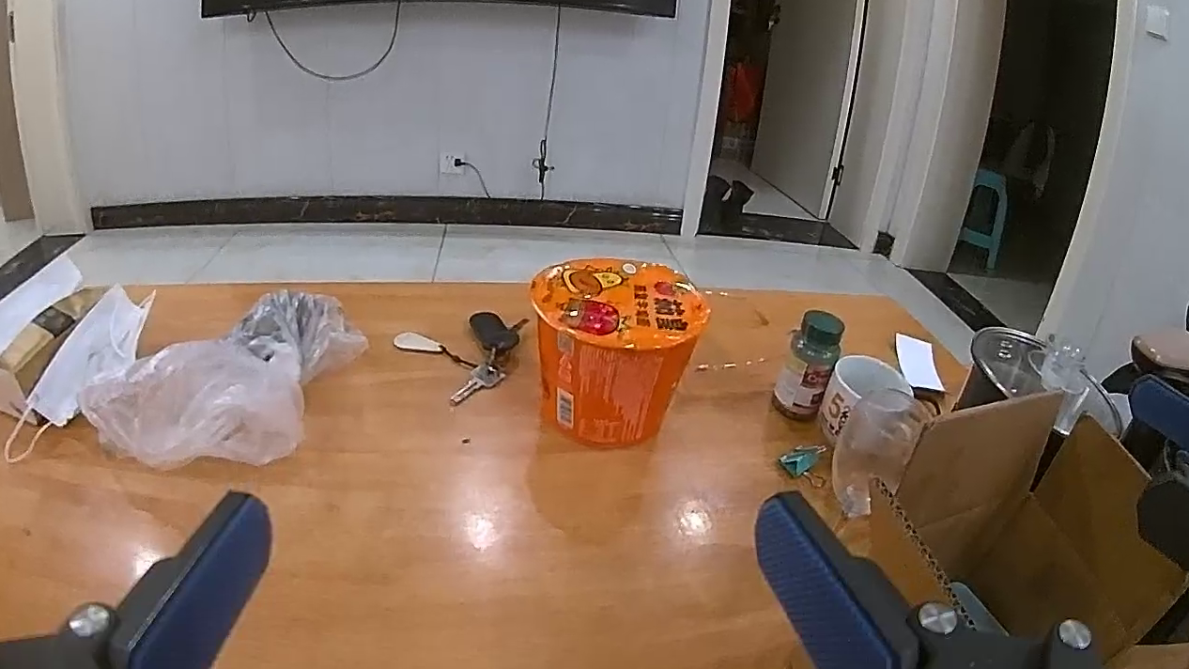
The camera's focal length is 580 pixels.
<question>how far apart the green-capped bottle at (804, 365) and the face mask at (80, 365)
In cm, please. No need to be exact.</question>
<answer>Around 67 cm.</answer>
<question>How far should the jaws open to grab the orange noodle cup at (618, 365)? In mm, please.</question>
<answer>The orange noodle cup at (618, 365): about 118 mm.</answer>
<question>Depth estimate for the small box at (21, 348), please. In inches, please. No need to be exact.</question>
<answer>Around 15 in.</answer>
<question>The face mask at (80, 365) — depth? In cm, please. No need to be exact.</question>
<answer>Somewhere near 44 cm.</answer>
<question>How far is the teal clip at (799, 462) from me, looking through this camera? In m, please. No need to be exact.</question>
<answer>The camera is 0.42 m from the teal clip at (799, 462).</answer>
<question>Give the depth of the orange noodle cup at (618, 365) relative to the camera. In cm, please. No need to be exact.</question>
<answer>It's roughly 40 cm from the lens.</answer>
